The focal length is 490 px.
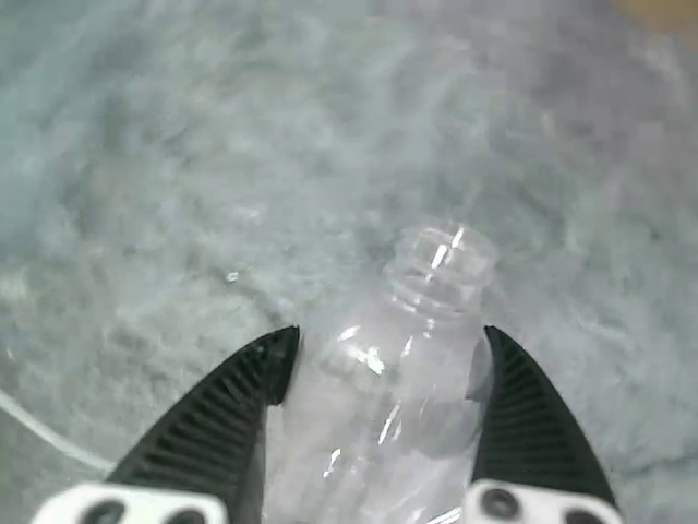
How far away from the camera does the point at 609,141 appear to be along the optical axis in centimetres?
13.9

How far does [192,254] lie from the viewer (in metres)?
0.152

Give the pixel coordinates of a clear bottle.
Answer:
(392, 399)

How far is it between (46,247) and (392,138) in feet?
0.361

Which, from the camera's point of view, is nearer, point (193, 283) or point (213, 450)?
point (213, 450)

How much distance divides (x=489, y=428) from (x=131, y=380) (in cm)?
12.7

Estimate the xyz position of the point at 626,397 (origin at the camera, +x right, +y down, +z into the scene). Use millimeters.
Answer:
(95, 48, 175)

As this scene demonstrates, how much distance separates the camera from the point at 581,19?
0.416ft

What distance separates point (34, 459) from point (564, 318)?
0.196m

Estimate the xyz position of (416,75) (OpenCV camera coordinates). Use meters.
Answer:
(0.015, -0.050, 0.132)

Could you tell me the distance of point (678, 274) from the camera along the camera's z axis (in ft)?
0.511

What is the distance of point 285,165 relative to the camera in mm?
142

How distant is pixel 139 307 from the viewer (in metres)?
0.159

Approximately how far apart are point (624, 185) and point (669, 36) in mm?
40

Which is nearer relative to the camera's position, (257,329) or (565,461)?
(565,461)

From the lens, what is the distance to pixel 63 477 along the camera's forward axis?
0.184 metres

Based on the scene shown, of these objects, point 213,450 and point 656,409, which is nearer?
point 213,450

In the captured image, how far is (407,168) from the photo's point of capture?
0.465 ft
